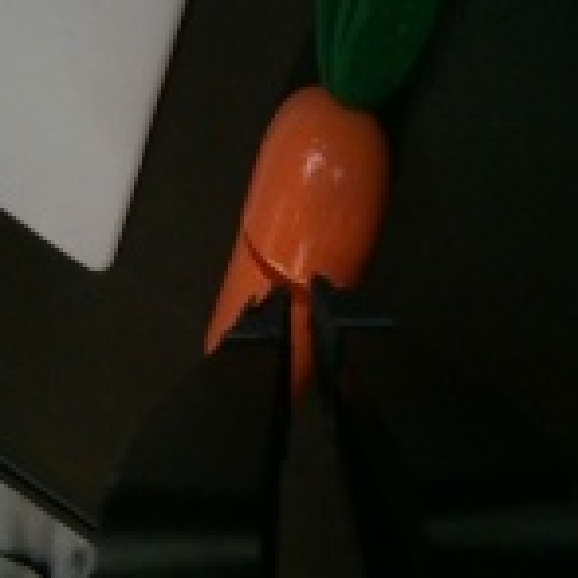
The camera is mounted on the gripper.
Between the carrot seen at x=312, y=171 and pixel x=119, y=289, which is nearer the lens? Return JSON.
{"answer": "carrot seen at x=312, y=171"}
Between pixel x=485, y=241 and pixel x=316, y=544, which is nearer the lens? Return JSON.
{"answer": "pixel x=485, y=241"}
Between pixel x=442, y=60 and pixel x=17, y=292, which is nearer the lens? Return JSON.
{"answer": "pixel x=442, y=60"}
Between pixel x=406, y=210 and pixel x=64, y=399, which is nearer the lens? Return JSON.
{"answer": "pixel x=406, y=210"}
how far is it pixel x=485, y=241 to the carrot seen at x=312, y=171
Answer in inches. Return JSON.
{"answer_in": 2.2}
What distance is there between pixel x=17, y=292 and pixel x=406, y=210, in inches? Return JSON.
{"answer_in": 5.8}
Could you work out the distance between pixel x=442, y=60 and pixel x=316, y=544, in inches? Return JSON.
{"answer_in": 5.7}
